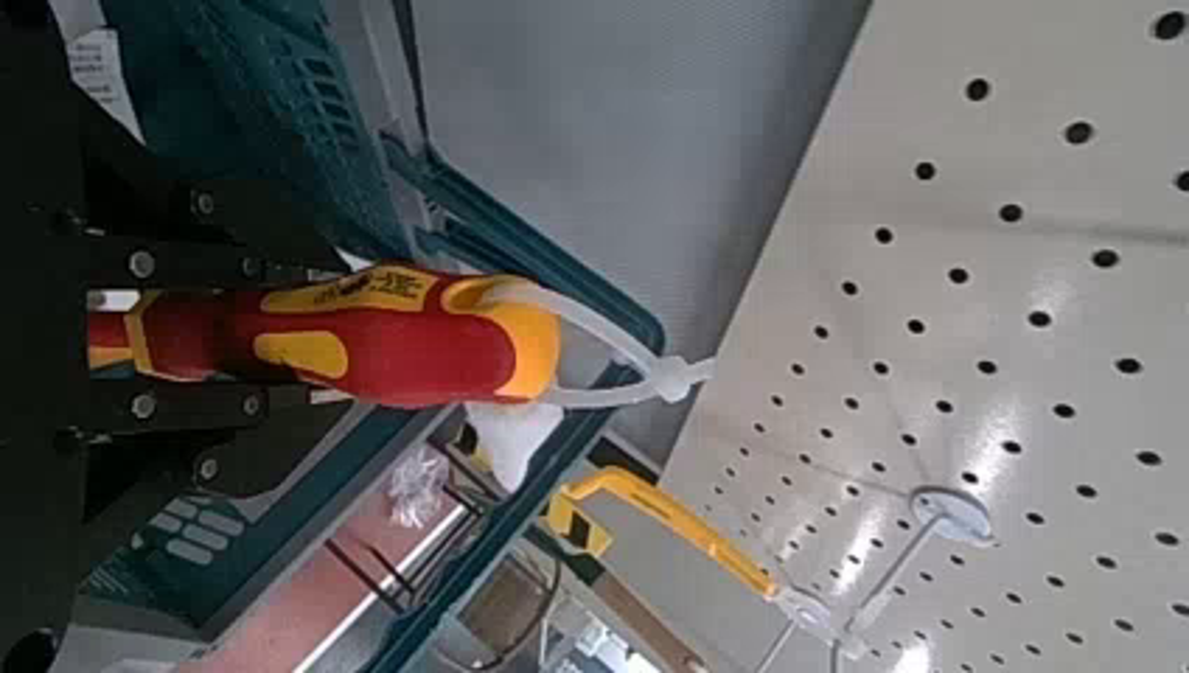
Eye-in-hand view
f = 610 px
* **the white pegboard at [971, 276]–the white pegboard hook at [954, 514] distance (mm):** 130
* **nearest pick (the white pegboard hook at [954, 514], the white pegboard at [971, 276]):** white pegboard
